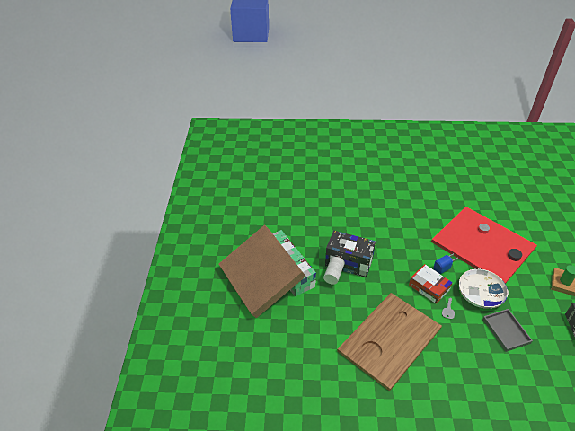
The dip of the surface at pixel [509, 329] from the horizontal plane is 0°.
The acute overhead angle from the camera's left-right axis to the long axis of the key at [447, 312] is 71°.
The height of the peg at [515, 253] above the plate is 1.0 cm.
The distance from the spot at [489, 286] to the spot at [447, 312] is 11.3 cm.
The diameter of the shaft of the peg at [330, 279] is 3.0 cm.
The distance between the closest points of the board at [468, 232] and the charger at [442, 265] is 1.9 cm.
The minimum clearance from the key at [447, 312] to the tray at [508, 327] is 5.4 cm.
